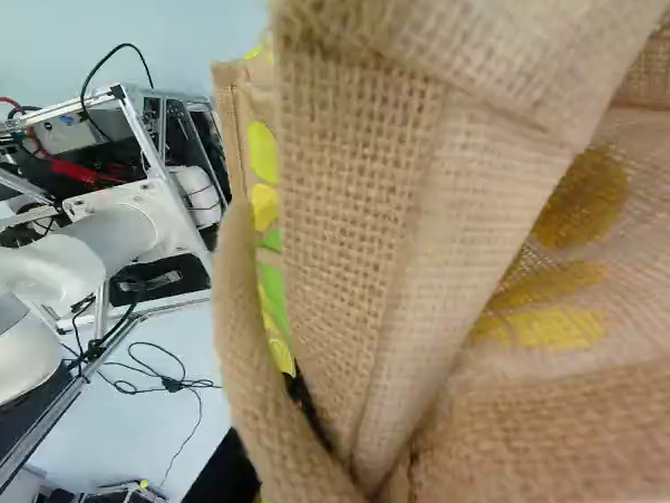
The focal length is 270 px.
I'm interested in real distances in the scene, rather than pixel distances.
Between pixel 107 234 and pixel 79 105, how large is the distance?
0.969ft

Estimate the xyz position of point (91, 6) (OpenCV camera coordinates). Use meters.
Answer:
(-0.796, -0.803, 0.903)

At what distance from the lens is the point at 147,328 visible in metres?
1.47

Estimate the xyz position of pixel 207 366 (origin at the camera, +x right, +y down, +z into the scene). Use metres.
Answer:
(-0.762, 0.693, 1.596)

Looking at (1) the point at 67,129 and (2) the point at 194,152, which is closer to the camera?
(1) the point at 67,129

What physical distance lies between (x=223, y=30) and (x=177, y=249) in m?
0.79

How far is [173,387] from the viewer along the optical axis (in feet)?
5.46

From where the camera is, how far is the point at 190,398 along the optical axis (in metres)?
1.71

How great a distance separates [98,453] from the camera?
191.9cm

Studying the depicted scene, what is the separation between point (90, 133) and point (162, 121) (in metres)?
0.15

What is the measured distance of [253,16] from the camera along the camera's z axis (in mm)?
938

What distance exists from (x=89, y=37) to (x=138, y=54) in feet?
0.53

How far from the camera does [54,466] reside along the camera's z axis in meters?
1.97

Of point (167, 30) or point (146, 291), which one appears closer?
point (146, 291)

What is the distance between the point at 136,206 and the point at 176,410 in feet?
5.68

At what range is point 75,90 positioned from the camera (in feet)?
3.23

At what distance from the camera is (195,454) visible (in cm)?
197.9

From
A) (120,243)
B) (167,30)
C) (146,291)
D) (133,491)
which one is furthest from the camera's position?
(133,491)

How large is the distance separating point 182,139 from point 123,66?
1.649ft

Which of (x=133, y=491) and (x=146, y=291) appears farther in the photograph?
(x=133, y=491)

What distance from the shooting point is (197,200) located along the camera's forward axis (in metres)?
0.77

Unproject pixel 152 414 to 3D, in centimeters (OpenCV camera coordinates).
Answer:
(-122.2, 109.1, 175.6)

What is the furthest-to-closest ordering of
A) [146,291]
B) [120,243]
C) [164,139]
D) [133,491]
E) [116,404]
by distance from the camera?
[133,491] > [116,404] > [146,291] > [164,139] > [120,243]
